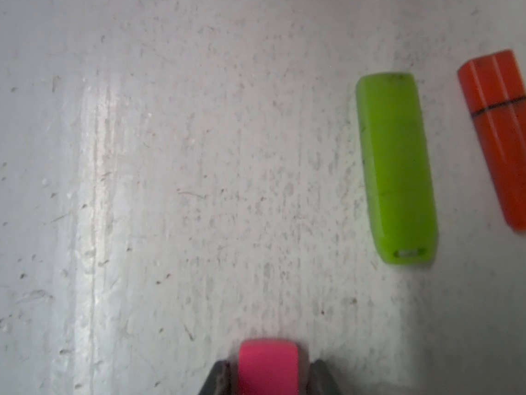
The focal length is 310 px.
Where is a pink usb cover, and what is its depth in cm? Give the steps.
Location: (268, 389)
Endpoints: (237, 375), (297, 375)
Apparent span = 297 - 237 = 60 px
Actual span ≈ 1.8 cm
Distance from the camera = focal length · actual span / apparent span = 310 · 1.8 / 60 = 9.3 cm
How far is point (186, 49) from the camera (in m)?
0.106
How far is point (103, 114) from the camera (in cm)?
10.3
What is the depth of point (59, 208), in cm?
10.0
